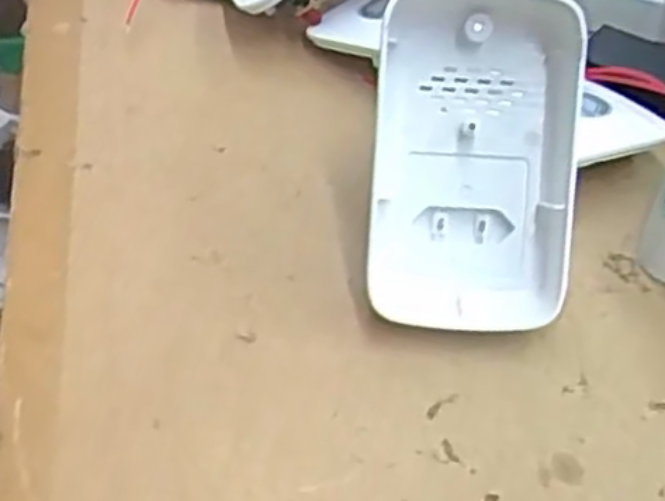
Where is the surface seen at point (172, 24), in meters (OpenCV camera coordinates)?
(-0.065, -0.092, 0.400)

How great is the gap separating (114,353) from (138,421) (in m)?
0.024

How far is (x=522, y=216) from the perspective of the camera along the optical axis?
11.48 inches

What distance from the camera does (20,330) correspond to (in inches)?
11.00

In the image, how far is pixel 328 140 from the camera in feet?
1.121

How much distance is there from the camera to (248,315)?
0.286 m

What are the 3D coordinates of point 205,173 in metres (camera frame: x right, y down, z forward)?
(-0.043, -0.026, 0.334)

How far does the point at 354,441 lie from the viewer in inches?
10.12

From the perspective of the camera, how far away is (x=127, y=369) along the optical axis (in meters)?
0.271

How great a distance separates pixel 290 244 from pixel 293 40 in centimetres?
11.7

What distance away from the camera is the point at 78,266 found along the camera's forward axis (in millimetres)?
300

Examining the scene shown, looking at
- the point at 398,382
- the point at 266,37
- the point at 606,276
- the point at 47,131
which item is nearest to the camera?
the point at 398,382

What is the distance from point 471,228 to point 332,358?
6.0cm

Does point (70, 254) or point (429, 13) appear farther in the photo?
point (70, 254)

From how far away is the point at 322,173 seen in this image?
1.081 ft

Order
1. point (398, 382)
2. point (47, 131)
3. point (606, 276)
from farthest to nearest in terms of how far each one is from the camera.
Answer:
point (47, 131) → point (606, 276) → point (398, 382)

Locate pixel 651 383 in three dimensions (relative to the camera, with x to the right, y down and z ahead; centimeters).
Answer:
(9.1, 3.8, 27.1)

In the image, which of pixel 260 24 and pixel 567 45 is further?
pixel 260 24

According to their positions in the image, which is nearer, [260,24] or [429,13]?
[429,13]

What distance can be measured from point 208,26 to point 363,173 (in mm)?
119

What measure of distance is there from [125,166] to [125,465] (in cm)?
11.9

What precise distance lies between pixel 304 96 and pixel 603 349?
0.497ft

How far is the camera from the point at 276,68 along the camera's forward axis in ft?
1.254
